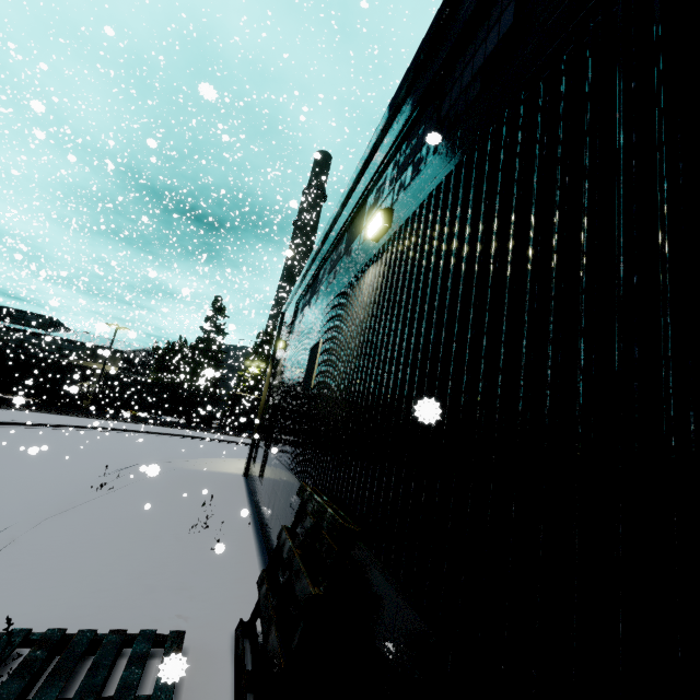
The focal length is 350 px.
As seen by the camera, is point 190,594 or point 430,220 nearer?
point 430,220

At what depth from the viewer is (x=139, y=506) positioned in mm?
8719

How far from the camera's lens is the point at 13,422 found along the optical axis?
1922cm

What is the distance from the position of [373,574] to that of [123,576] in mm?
4653

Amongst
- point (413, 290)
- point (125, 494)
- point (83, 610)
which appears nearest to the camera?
point (413, 290)

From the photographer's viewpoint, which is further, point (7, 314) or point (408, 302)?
point (7, 314)

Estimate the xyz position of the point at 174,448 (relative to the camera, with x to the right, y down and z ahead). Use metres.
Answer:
(-11.10, 6.26, 22.14)

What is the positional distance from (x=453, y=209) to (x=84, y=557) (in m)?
7.43

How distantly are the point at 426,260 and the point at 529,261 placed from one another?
1.40m

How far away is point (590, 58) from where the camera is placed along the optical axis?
76.3 inches

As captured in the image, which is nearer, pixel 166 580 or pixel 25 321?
pixel 166 580

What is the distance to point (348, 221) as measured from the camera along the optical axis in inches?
306

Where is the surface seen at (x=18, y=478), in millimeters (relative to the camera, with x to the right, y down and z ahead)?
(-9610, 3721, 10133)

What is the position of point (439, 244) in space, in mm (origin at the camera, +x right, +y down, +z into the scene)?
(801, -949, 3146)

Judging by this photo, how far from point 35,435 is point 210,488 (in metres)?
12.4

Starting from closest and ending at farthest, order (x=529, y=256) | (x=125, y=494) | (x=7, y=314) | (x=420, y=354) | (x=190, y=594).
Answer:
(x=529, y=256) < (x=420, y=354) < (x=190, y=594) < (x=125, y=494) < (x=7, y=314)

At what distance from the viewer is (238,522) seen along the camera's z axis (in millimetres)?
8961

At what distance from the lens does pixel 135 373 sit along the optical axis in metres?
52.1

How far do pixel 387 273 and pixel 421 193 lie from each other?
0.96m

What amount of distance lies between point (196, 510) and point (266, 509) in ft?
7.09

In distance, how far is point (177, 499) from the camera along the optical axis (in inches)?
394

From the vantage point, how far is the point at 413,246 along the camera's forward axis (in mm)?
3689

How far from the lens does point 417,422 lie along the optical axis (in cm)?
276
